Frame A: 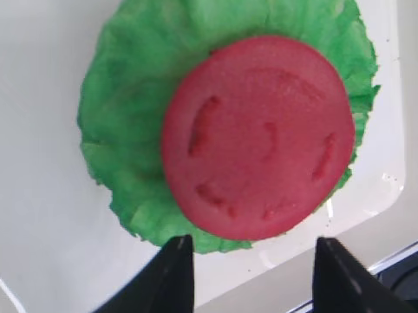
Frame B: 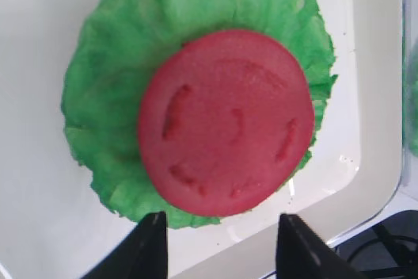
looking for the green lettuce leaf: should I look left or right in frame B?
Left

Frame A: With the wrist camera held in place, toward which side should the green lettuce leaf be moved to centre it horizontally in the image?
Right

